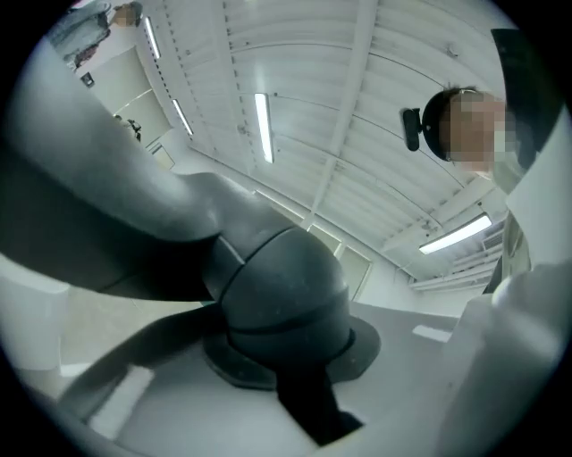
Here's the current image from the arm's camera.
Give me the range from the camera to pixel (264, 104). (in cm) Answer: 136.4
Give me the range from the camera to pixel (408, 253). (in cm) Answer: 219.3
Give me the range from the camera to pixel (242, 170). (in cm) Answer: 357.9
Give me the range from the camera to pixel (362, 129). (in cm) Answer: 126.8
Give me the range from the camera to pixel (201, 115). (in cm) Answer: 270.9
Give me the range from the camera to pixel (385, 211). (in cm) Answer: 194.7
